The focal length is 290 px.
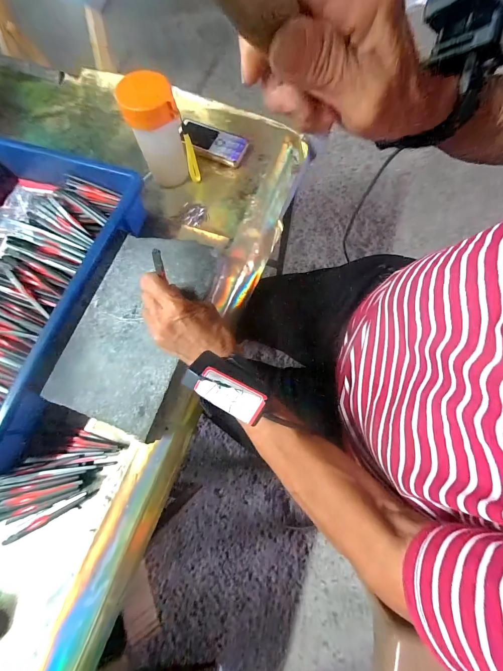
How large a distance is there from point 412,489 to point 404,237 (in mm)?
1078

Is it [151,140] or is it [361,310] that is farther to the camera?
[151,140]

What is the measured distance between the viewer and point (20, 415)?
1.028 feet

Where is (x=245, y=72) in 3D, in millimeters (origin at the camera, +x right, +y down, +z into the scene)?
(-3, -129, 142)

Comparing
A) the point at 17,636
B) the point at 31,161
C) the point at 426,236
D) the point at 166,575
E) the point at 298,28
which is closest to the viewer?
the point at 298,28

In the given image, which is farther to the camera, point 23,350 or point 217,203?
point 217,203

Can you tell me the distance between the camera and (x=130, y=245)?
38.1cm

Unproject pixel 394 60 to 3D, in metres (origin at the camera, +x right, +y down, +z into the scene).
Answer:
(0.066, -0.127, 0.133)

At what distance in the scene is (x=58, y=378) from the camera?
1.089 ft

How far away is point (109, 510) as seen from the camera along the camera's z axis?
13.18 inches

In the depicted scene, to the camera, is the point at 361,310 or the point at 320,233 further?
the point at 320,233

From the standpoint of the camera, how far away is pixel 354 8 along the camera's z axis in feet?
0.40

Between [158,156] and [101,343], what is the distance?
31.0cm

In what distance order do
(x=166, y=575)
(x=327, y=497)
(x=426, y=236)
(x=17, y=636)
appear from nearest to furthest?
(x=327, y=497) < (x=17, y=636) < (x=166, y=575) < (x=426, y=236)

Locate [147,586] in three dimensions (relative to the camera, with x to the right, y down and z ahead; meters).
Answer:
(-0.259, 0.625, 0.720)

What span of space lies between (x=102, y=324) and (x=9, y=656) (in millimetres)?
347

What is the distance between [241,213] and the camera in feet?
1.52

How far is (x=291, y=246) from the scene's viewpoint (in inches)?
41.81

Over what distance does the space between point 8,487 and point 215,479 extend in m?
0.59

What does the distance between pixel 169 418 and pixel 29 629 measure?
0.803ft

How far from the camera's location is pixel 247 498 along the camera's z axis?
811 mm

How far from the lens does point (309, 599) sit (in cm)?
73.4

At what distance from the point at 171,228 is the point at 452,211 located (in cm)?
105.1
